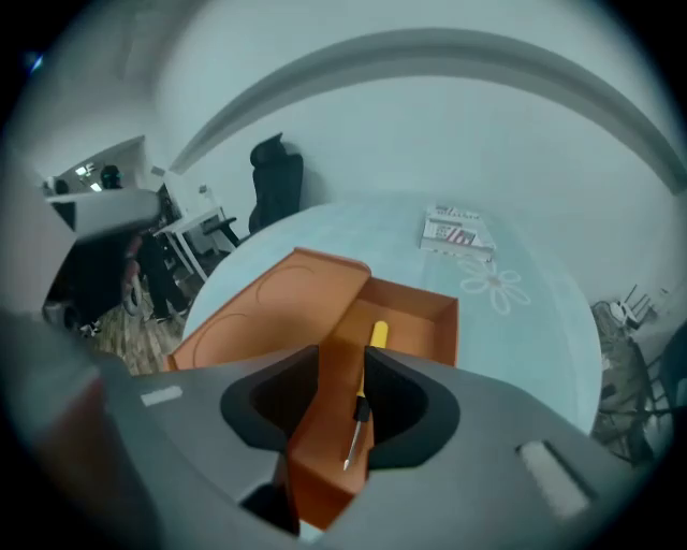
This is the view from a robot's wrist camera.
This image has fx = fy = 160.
Question: how far the spot at pixel (306, 312) from the spot at pixel (345, 337)
Answer in cm.
Answer: 7.3 cm

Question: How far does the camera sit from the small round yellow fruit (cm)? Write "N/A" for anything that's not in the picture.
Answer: N/A

Question: Compare the screwdriver with the spot at pixel (450, 213): which one is closer to the camera? Write "N/A" for anything that's not in the picture.
Answer: The screwdriver

